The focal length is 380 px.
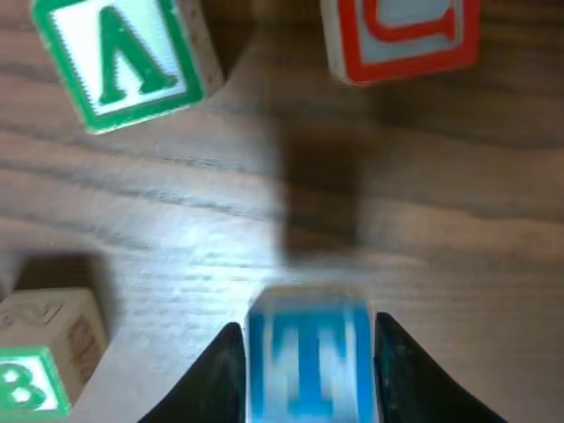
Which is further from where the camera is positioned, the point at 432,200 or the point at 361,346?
the point at 432,200

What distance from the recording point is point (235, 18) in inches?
4.24

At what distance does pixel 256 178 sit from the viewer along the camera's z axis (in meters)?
0.13

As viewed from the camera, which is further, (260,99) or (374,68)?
(260,99)

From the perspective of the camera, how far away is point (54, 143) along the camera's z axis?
4.79 inches

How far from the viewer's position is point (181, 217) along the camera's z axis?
0.13 meters

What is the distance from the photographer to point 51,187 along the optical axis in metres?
0.13

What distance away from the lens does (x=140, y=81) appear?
85 mm

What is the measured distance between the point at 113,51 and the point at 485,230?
0.13 meters

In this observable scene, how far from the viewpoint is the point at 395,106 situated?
11.7 cm

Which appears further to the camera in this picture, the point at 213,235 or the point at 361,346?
the point at 213,235

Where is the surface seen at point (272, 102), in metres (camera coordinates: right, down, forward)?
(-0.003, -0.033, 0.116)

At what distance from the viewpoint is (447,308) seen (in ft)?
0.48

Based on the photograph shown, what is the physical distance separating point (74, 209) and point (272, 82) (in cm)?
7.8

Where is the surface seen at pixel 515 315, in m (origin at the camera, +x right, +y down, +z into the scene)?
(0.094, 0.042, 0.148)

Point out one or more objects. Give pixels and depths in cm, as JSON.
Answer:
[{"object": "blue letter block", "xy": [310, 367], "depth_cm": 8.5}]

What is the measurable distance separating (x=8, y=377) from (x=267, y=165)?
0.10m

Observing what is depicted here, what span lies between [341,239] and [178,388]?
0.08 metres
